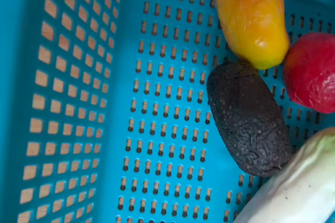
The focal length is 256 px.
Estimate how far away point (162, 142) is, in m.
0.215
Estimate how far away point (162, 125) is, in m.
0.218
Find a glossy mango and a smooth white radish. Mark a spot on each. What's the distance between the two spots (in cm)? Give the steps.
Glossy mango: at (249, 6), depth ≈ 17.5 cm
Smooth white radish: at (293, 203), depth ≈ 18.2 cm
Offset across the image ≈ 13.2 cm
Depth offset = 18.2 − 17.5 = 0.7 cm
Distance = √(offset across the image² + depth offset²) = √(13.2² + 0.7²) = 13.2 cm
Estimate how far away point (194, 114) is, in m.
0.218
